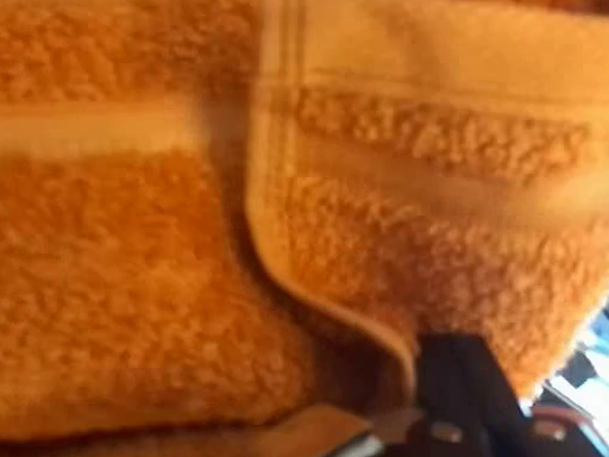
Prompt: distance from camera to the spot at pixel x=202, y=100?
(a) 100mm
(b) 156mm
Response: b

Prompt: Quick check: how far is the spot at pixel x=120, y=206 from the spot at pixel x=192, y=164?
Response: 15mm.

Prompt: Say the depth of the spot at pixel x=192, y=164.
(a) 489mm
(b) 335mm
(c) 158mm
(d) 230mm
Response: c

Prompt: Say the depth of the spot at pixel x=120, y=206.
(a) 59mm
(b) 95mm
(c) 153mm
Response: c

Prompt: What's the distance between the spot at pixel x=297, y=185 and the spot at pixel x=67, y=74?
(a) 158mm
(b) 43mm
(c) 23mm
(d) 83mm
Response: b

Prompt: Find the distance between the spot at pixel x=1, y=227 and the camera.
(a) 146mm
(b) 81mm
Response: a

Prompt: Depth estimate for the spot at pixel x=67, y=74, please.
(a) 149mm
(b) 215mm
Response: a

